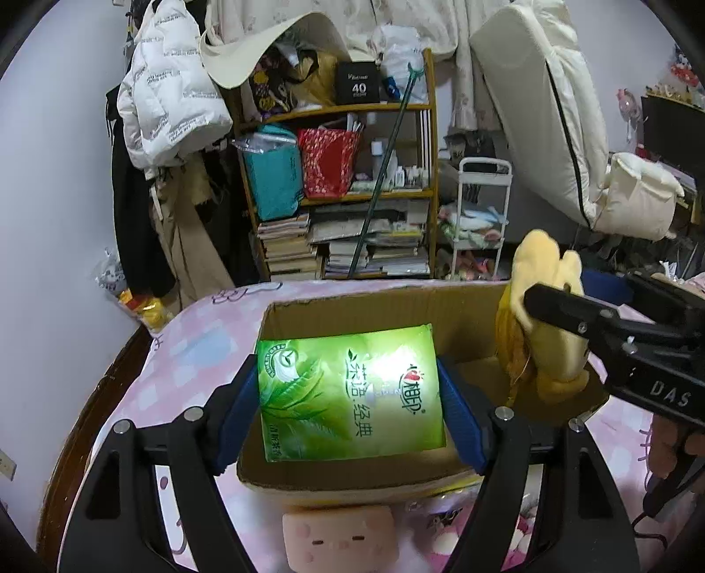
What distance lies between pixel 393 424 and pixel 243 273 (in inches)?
43.67

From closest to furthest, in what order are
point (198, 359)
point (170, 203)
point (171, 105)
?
point (198, 359) < point (171, 105) < point (170, 203)

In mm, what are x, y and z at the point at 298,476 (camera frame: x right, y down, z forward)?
(-44, 166, 193)

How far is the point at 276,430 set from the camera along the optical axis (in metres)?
0.093

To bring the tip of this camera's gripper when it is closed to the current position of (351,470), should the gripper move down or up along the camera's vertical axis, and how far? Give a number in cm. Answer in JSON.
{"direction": "down", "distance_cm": 12.5}

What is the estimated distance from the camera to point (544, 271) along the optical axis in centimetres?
11.9

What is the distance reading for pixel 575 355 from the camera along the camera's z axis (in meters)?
0.110

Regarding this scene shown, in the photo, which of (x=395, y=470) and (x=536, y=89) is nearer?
(x=395, y=470)

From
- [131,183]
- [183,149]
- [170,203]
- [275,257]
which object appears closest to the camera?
[183,149]

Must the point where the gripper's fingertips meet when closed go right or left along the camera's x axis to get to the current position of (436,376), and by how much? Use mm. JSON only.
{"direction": "right", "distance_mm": 34}

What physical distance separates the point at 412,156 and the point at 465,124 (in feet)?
0.909

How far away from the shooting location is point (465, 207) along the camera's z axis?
904mm

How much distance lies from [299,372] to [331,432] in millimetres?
26

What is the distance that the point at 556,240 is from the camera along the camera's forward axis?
1.230 meters

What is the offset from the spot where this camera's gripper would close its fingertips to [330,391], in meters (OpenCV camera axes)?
(-0.007, 0.004, -0.034)

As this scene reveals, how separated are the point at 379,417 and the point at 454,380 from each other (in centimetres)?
3.1

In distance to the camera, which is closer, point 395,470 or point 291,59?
point 395,470

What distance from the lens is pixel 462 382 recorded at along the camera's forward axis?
9.1cm

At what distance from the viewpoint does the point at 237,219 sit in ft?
3.406

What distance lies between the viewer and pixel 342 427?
92 millimetres

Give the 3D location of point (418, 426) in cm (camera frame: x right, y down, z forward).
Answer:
(2.6, 5.2, 9.0)

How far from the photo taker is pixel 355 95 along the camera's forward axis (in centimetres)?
74.4

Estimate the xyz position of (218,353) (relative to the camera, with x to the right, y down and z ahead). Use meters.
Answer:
(-0.179, 0.091, 0.335)

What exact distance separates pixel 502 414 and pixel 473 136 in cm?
88.2

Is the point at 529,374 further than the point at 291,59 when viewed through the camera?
No

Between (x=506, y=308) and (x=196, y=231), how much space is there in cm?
99.0

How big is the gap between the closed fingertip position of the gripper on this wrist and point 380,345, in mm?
33
